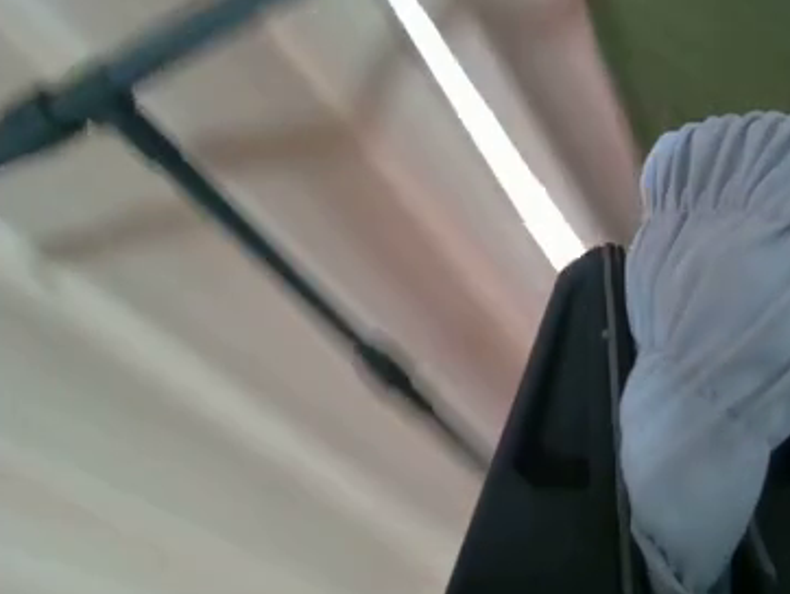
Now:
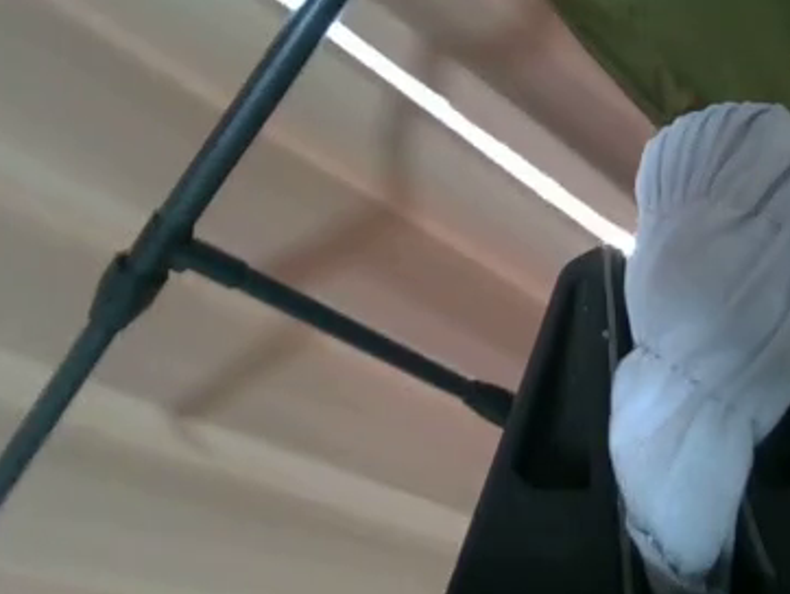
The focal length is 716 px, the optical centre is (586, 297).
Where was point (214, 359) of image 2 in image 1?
[103, 212]
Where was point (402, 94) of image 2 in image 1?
[403, 30]
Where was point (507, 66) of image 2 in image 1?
[518, 43]
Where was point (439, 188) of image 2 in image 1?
[405, 130]
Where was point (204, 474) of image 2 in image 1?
[45, 321]
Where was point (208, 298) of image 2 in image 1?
[119, 147]
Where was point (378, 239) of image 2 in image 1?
[324, 154]
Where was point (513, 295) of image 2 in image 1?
[437, 256]
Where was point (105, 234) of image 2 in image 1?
[27, 44]
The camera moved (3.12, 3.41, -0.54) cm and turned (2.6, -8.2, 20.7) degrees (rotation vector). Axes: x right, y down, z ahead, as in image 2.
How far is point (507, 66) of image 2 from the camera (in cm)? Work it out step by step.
In image 1: (518, 43)
Lens distortion: small
With the camera's turn undone = (518, 43) rotated by (-2.6, 8.2, -20.7) degrees = (541, 102)
Parallax in y = 102 - 66 = 36 px
Pixels from centre = 102 - 297 = -195 px
Depth = (focal length * move down - pixels from centre * move ahead) / parallax = (716 * 3.41 - (-195) * (-0.54)) / 36 = (2441.56 - 105.3) / 36 = 2336.26 / 36 = 64.9 cm
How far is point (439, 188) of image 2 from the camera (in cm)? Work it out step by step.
In image 1: (405, 130)
Lens distortion: small
With the camera's turn undone = (405, 130) rotated by (-2.6, 8.2, -20.7) degrees = (470, 222)
Parallax in y = 222 - 188 = 34 px
Pixels from centre = 222 - 297 = -75 px
Depth = (focal length * move down - pixels from centre * move ahead) / parallax = (716 * 3.41 - (-75) * (-0.54)) / 34 = (2441.56 - 40.5) / 34 = 2401.06 / 34 = 70.6 cm
